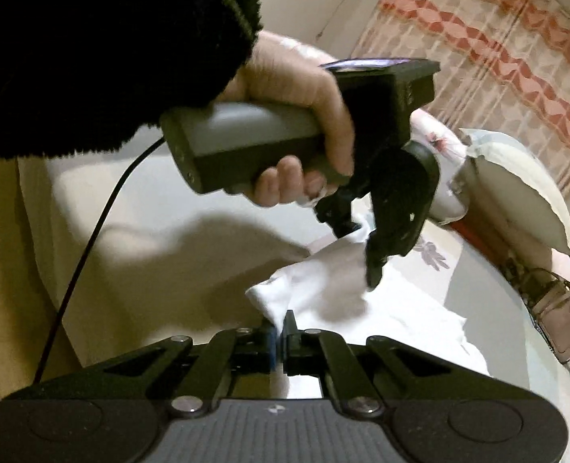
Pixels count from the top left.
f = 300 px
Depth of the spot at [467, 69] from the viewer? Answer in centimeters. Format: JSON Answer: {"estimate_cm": 186.2}
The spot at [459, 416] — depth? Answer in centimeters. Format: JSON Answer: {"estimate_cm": 4.5}
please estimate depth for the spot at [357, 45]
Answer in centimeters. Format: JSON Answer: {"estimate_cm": 234.1}
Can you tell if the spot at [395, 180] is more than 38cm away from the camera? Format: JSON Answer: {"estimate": false}
